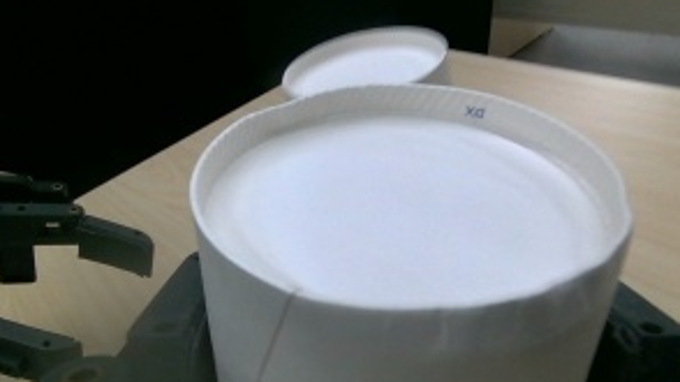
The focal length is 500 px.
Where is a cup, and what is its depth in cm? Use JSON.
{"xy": [403, 318], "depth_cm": 5.2}
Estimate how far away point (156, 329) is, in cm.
7.4
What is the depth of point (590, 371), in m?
0.081
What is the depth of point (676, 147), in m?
0.375
